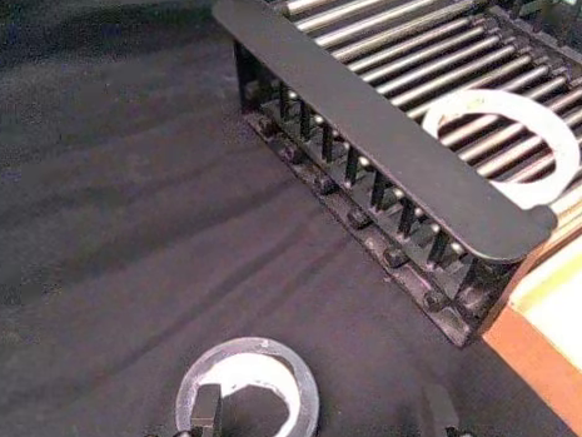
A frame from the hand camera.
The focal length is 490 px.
Q: Relative to the camera, is the spot at 68,18 nearer than the spot at 347,128? (yes/no)
A: No
Q: Is the gap between the camera and the spot at 200,258 smaller than 50 centimetres? (yes/no)
A: Yes
Q: Can you tell how far the spot at 453,127 is from the camera (centimeters)?
A: 33.0
Q: Camera-to-spot at 393,84 range (centimeters)?
A: 35.3
Q: Depth to the spot at 580,375, please. (in centimeters)
A: 19.1
